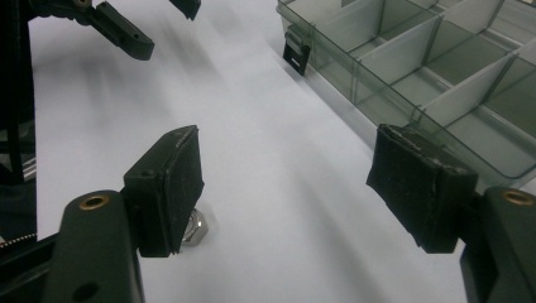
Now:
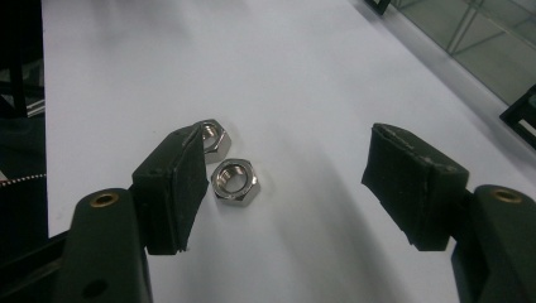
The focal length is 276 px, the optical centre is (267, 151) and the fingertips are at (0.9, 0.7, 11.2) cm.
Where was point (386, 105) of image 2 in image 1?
[317, 145]
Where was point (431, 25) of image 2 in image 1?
[338, 82]
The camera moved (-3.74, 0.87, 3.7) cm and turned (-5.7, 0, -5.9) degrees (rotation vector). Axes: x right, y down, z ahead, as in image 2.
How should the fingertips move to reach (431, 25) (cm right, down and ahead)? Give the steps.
Match in image 1: (338, 82)
Lens distortion: small
With the camera's turn undone = (338, 82) rotated by (5.7, 0, 5.9) degrees = (348, 60)
Shift in x = 348 - 431 = -83 px
Pixels from centre = 348 - 267 = 81 px
Depth = (focal length * move right - pixels from centre * move ahead) / shift = (276 * (-3.74) - 81 * 3.7) / (-83) = (-1032.24 - 299.7) / (-83) = -1331.94 / (-83) = 16.0 cm
Right of the camera = (x - centre x) * depth / focal length = (431 - 267) * 16.0 / 276 = 9.5 cm
Down from the camera = (y - centre y) * depth / focal length = (25 - 151) * 16.0 / 276 = -7.3 cm
From the fingertips = (right, down, depth) - fingertips = (9.5, -7.3, 16.0) - (0.9, 0.7, 11.2) = (8.6, -8.0, 4.8) cm
Between the fingers? no
